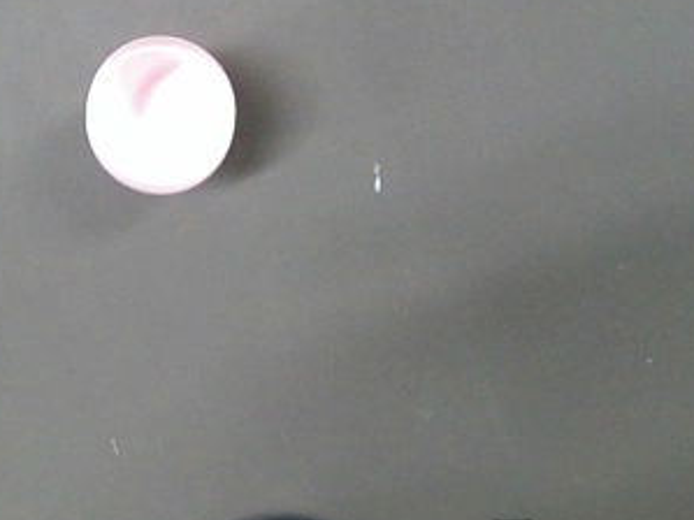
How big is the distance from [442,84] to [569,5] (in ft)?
0.289

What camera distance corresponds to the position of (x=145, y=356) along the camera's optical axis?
1.868 feet

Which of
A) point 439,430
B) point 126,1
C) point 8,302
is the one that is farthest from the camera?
point 439,430

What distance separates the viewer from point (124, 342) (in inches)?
22.30

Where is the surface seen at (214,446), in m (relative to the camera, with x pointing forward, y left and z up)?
(0.586, 0.087, -0.122)

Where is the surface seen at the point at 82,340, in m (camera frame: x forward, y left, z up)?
(0.564, 0.169, -0.051)

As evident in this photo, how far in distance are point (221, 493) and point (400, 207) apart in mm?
222

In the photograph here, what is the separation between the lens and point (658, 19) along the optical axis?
54.6 centimetres

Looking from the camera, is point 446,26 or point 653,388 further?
point 653,388

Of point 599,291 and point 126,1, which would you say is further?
point 599,291

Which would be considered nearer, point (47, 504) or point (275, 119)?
point (275, 119)

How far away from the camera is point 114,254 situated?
0.553m

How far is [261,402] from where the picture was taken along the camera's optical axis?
582 mm

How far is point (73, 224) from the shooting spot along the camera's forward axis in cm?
54.7

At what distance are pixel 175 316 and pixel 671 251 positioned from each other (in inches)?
12.43

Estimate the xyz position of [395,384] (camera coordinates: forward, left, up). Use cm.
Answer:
(58.6, -3.1, -8.0)

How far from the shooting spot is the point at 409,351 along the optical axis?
0.581m

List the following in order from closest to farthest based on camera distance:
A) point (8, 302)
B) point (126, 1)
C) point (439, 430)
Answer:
point (126, 1), point (8, 302), point (439, 430)

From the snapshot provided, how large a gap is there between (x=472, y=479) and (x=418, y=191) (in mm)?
197

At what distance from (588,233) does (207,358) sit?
0.252m

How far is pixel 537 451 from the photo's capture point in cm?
60.3

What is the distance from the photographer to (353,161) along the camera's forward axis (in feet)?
1.809

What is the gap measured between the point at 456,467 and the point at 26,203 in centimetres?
32.5
